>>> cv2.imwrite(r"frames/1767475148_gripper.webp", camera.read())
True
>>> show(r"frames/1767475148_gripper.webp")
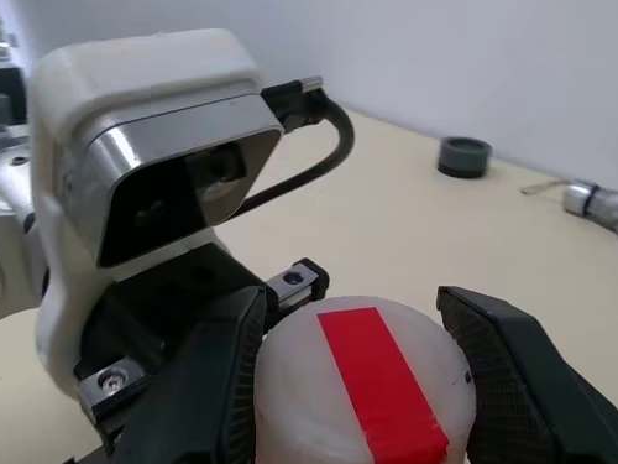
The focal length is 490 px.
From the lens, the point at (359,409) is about 2.9 inches away.
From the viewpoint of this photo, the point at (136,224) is 4.5 inches away.
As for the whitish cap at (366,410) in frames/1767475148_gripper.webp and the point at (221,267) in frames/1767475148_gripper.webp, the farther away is the point at (221,267) in frames/1767475148_gripper.webp.
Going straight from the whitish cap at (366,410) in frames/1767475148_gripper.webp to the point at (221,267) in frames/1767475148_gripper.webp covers 3.7 inches.
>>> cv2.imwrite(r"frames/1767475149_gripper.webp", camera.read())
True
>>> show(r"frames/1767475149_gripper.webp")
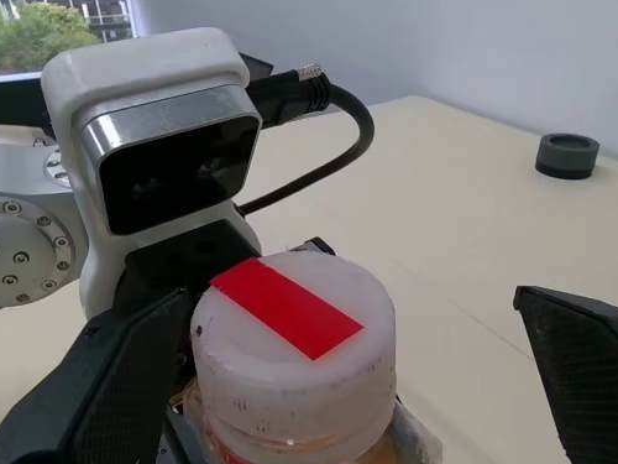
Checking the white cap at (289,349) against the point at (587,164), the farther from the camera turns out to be the point at (587,164).
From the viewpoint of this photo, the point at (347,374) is 3.4 inches away.
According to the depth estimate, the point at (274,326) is 3.8 inches from the camera.
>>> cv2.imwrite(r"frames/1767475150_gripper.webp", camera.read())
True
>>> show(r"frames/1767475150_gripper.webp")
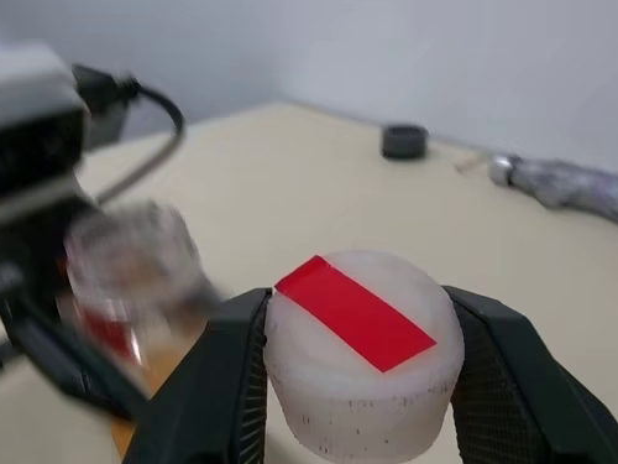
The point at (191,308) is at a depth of 6.3 inches.
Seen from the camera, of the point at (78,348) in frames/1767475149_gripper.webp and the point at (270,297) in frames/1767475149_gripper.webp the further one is the point at (270,297) in frames/1767475149_gripper.webp.
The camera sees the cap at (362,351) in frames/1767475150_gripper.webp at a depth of 3.1 inches.
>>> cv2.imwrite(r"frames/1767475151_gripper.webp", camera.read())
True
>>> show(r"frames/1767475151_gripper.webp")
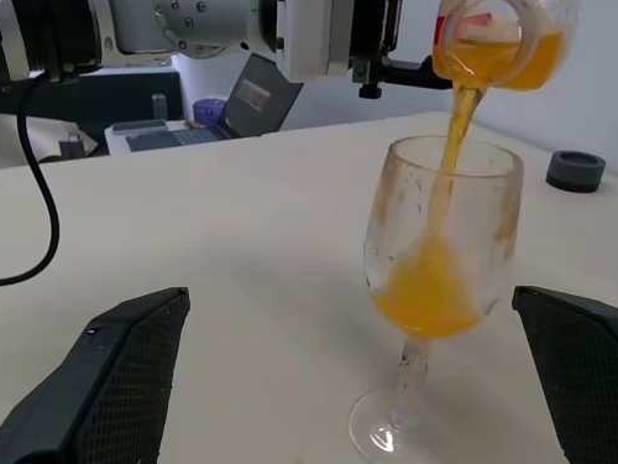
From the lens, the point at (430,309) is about 9.0 inches away.
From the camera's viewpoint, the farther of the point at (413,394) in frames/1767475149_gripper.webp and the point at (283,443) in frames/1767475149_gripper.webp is the point at (413,394) in frames/1767475149_gripper.webp.
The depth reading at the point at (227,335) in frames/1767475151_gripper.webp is 14.6 inches.
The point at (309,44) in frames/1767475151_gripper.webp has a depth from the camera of 9.3 inches.
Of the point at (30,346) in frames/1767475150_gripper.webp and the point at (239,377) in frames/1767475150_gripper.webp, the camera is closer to the point at (239,377) in frames/1767475150_gripper.webp.
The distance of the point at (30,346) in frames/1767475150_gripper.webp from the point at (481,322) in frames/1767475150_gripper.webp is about 6.2 inches.
